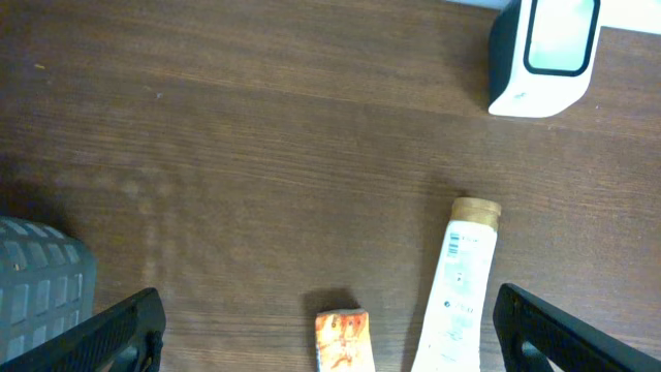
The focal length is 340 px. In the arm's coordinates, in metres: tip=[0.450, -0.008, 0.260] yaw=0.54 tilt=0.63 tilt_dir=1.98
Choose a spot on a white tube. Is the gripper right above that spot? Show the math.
White tube: pixel (448, 346)
Where the gripper would land: (305, 258)
Gap right in the picture ≈ 0.147 m
Gap up in the picture ≈ -0.086 m
Picture right, in the arm's axes = (cos(yaw), sin(yaw)) = (cos(0.54), sin(0.54)) = (0.858, 0.514)
Picture up, in the arm's axes = (-sin(yaw), cos(yaw)) = (-0.514, 0.858)
Move = gap right × picture right + gap up × picture up = 0.147 × (0.858, 0.514) + (-0.086) × (-0.514, 0.858) = (0.170, 0.002) m
New position = tip + move = (0.450, -0.008) + (0.170, 0.002) = (0.620, -0.006) m
Length of the move = √(0.170² + 0.002²) = 0.170 m
Lined up (within 0.02 m)? 0.170 ≥ 0.02, so no
